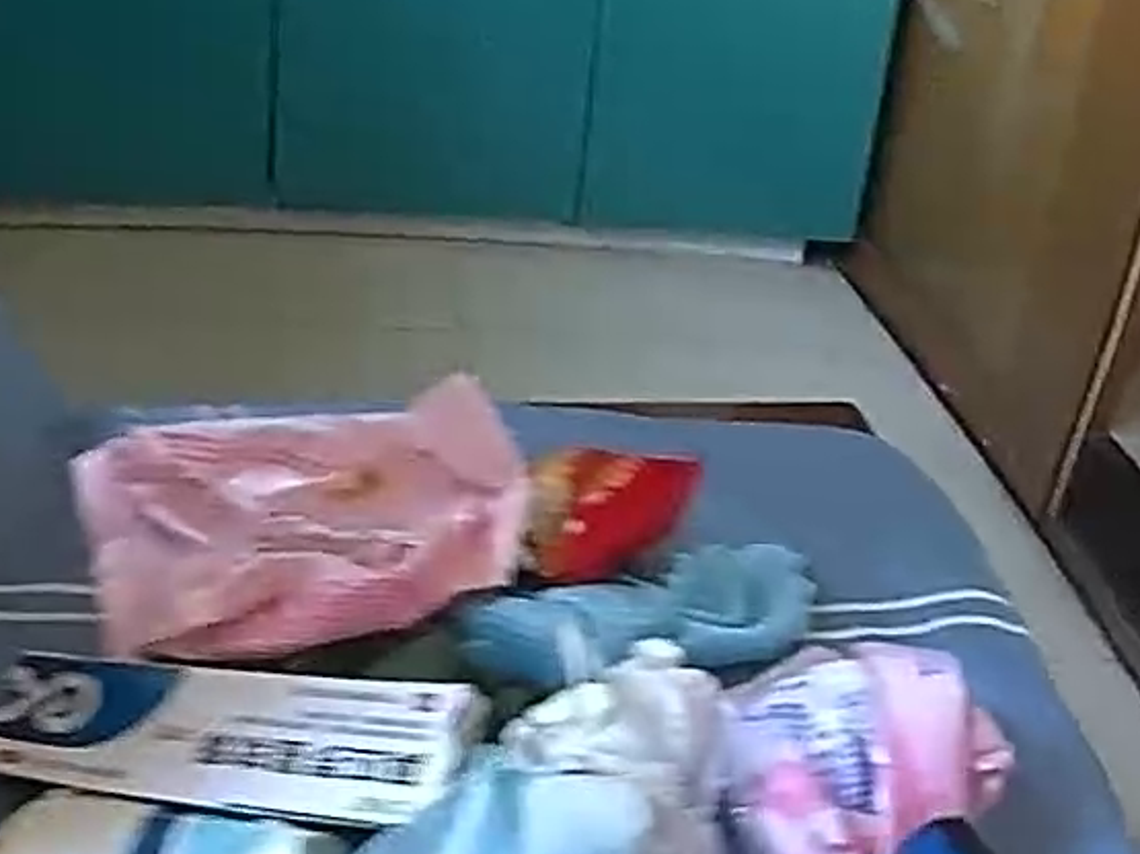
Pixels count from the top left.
Prompt: Before I go further, how long is the pink wrapper at (237, 530)?
(a) 0.460 metres
(b) 0.311 metres
(c) 0.142 metres
(d) 0.210 metres
Response: c

Prompt: how far away is the pink wrapper at (237, 530) from the red packet at (602, 512)
(a) 0.057 metres
(b) 0.232 metres
(c) 0.115 metres
(d) 0.470 metres
Response: c

Prompt: What's the camera depth reading for the pink wrapper at (237, 530)?
(a) 0.389 metres
(b) 1.509 metres
(c) 0.766 metres
(d) 0.197 metres
Response: a

